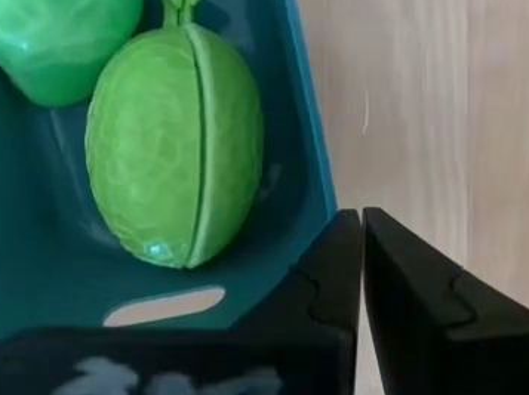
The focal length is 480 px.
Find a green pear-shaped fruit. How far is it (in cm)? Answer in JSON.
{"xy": [177, 119], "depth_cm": 11.6}
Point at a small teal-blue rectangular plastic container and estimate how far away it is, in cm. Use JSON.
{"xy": [45, 274], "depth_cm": 14.3}
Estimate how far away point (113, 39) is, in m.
0.126
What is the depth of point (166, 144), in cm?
11.6
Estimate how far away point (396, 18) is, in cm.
15.4
